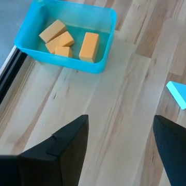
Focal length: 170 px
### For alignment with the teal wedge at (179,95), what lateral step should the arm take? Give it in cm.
My estimate is 12.5 cm right.

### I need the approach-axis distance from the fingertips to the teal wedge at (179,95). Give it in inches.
7.9 in in the pointing direction.

